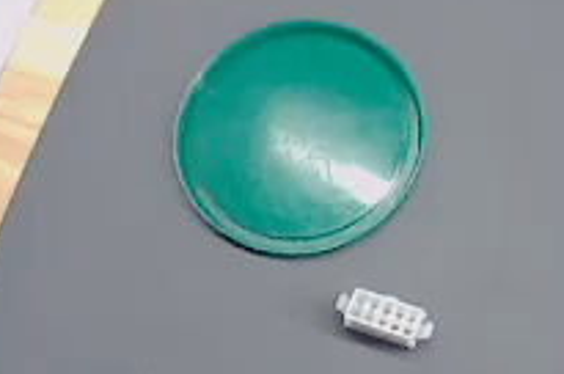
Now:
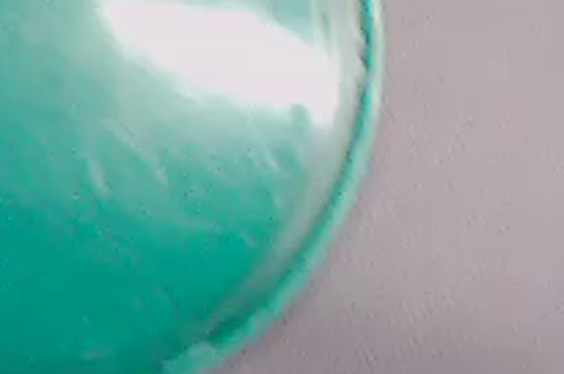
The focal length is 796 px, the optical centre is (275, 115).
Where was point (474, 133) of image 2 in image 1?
[454, 168]
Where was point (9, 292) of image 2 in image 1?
[289, 217]
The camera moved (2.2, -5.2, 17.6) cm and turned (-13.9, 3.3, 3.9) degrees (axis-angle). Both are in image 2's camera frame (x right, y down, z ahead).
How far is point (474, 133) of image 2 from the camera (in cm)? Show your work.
Same point in image 1: (454, 168)
Lens distortion: too large to triangulate
Depth ~ 8.8 cm
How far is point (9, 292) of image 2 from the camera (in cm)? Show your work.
Same point in image 1: (289, 217)
Lens distortion: too large to triangulate
Depth ~ 9.0 cm
